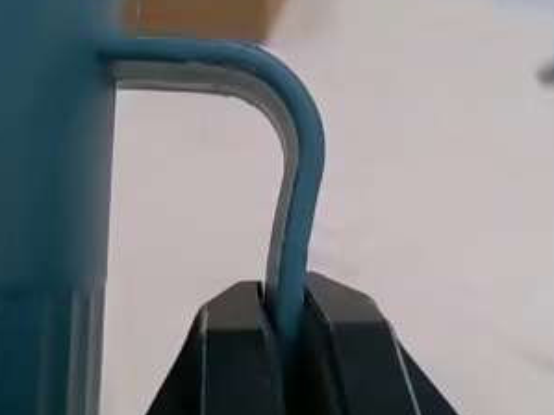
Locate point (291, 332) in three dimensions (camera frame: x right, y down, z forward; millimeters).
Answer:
(2, 14, 79)

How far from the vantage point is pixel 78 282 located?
8.5 centimetres

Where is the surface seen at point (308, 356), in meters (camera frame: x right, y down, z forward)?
(0.003, 0.015, 0.074)

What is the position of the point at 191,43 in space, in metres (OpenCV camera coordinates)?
(-0.010, -0.019, 0.086)

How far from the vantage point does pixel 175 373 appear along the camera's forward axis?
7.2 cm

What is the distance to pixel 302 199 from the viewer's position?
8.3 centimetres

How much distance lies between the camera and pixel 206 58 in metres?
0.085

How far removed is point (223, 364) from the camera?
0.223ft

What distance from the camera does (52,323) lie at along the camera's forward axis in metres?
0.080

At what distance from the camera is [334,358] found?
6.9cm

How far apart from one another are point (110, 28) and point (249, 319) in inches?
1.51

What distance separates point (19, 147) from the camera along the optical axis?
7.5 centimetres

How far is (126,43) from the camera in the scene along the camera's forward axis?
0.087 m
